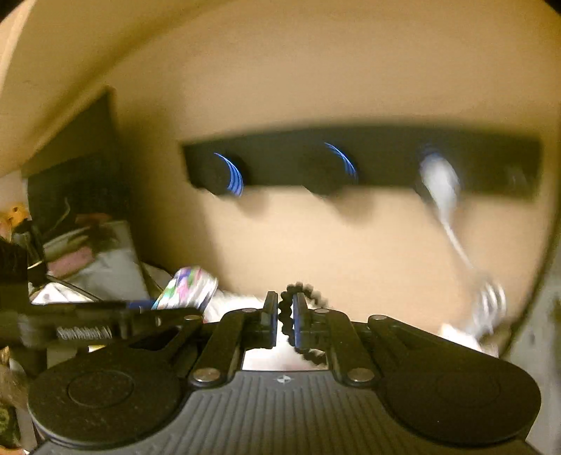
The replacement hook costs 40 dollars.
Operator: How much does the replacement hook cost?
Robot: The replacement hook costs 40 dollars.
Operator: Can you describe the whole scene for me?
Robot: A black gripper fills the lower part of the view, facing a pale beige wall. A long dark bar with round knobs or hooks runs across the wall, and something pale hangs from it on the right. Various blurry items, including some dark shapes, are on the left.
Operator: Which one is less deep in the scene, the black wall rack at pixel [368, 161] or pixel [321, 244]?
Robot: the black wall rack at pixel [368, 161]
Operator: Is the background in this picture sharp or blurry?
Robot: The background is quite blurry.
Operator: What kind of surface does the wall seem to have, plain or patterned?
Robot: Plain and smooth
